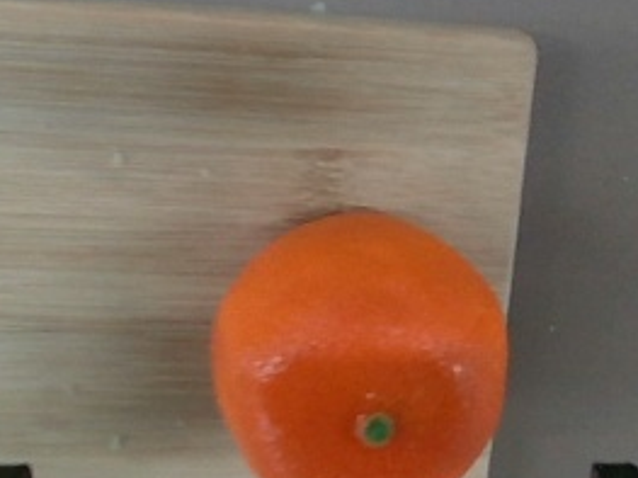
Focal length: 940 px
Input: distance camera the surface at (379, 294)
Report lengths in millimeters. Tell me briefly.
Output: Close to 219 millimeters.
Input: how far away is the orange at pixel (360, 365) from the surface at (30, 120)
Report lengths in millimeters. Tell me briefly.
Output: About 107 millimeters apart.
